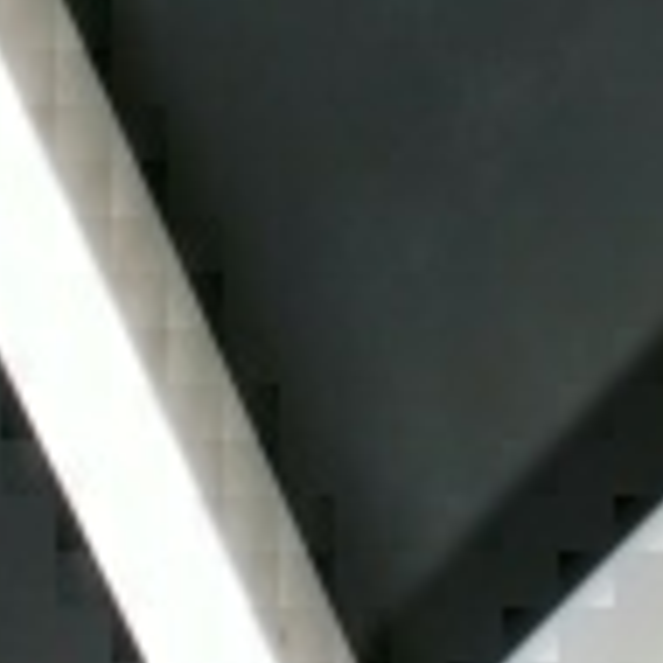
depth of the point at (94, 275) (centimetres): 19.4
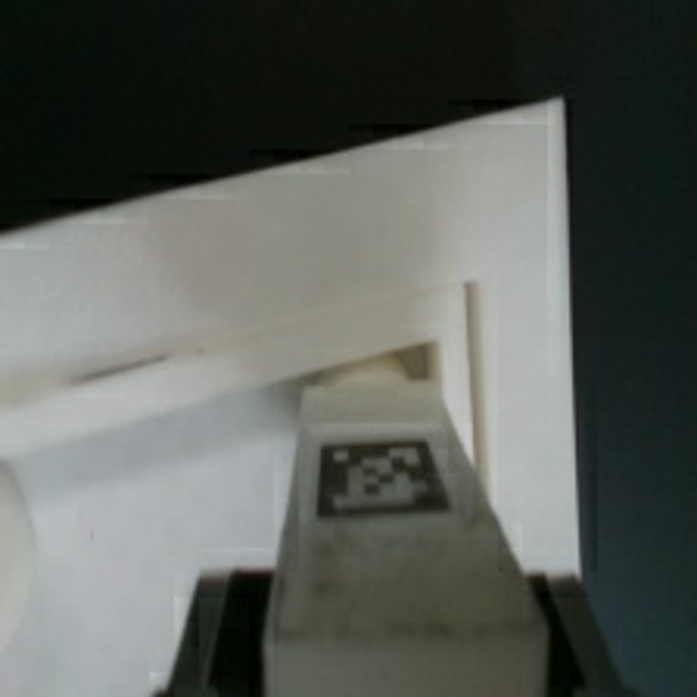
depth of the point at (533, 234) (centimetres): 10.6
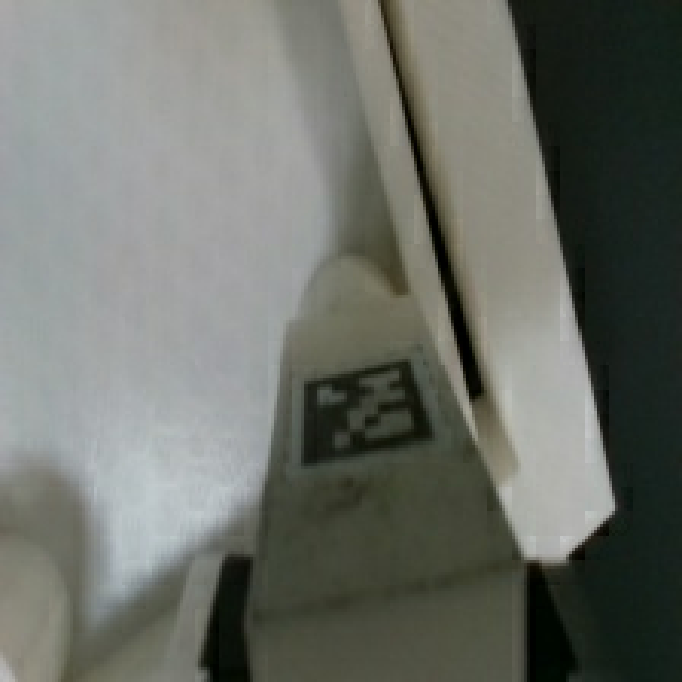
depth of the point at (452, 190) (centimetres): 10.3
